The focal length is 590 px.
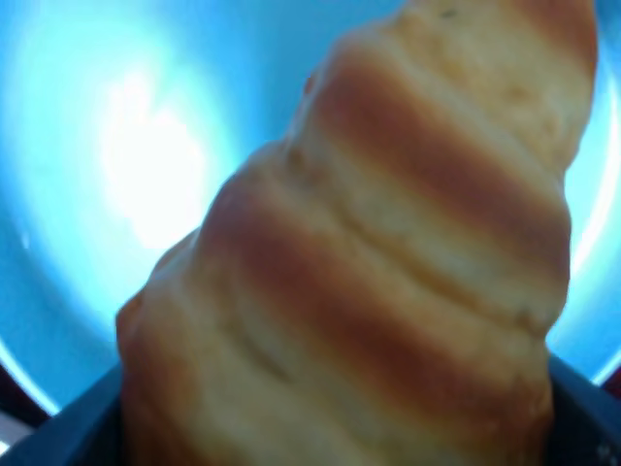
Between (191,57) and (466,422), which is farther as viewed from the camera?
(191,57)

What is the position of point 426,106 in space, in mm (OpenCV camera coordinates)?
(14, -16, 75)

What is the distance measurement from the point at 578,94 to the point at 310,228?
1.71 inches

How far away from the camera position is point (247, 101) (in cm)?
17.5

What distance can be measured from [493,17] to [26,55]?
132 millimetres

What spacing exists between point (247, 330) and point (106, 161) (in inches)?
4.94

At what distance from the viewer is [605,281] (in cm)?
18.6

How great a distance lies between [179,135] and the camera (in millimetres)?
178

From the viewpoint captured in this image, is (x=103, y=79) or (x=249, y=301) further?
(x=103, y=79)

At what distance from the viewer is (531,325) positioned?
0.252 feet

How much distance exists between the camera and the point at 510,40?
81 mm

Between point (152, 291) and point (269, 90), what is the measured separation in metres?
0.104

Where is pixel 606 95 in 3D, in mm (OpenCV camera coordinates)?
(85, -41, 173)

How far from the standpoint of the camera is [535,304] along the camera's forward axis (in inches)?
3.01

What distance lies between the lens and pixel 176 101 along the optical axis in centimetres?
17.4

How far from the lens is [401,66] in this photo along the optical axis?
0.252 feet
